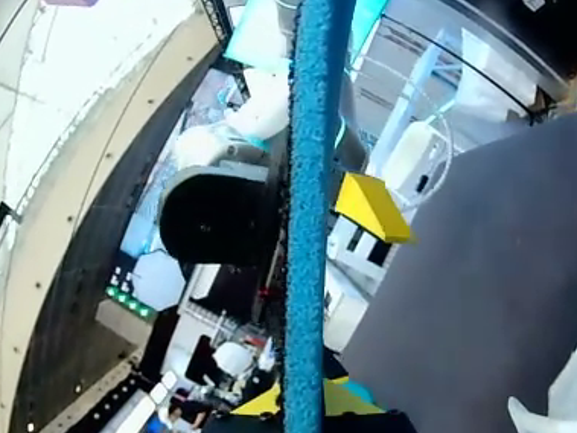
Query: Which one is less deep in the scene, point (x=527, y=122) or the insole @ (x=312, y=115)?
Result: the insole @ (x=312, y=115)
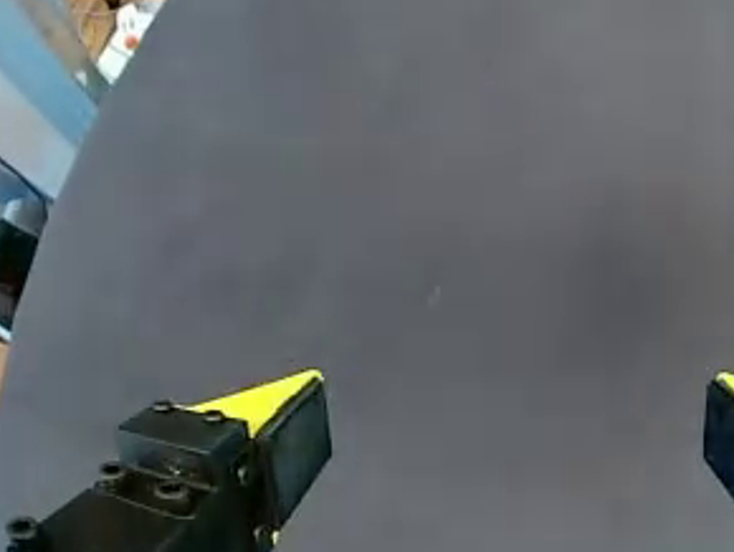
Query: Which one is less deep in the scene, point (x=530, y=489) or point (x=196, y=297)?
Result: point (x=530, y=489)
